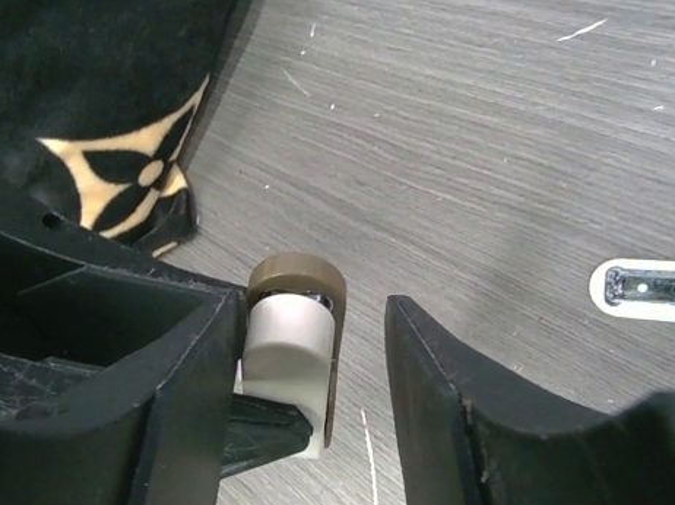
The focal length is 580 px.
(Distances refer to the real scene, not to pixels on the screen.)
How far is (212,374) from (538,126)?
258 mm

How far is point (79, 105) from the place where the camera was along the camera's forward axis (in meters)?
0.37

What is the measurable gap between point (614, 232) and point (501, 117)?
0.294 ft

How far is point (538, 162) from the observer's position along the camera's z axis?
1.023 ft

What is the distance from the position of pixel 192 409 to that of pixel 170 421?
1.4 centimetres

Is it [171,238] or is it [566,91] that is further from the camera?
[171,238]

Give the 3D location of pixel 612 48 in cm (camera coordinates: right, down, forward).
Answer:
(14.5, -10.7, 30.1)

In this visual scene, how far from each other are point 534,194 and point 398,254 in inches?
3.33

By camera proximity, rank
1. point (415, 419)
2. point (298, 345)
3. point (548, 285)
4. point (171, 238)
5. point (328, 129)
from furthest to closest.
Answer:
1. point (171, 238)
2. point (328, 129)
3. point (548, 285)
4. point (298, 345)
5. point (415, 419)

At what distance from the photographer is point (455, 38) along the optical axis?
1.152ft

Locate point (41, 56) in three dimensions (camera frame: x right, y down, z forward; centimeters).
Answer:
(-18.2, -12.1, 34.2)

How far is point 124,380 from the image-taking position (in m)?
0.09

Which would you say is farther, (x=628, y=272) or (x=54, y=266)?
(x=628, y=272)

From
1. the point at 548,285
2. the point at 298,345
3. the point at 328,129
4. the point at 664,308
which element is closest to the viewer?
the point at 298,345

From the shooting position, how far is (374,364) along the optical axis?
34.2cm

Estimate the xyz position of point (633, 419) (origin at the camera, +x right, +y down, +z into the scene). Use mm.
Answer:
(21, 12, 41)

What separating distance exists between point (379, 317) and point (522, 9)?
199mm

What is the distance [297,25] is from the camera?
0.42 meters

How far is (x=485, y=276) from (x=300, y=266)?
192 millimetres

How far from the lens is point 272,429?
0.481 feet

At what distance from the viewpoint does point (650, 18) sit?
0.29 meters

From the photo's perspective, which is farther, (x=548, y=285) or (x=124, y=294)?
(x=548, y=285)

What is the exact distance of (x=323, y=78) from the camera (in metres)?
0.40
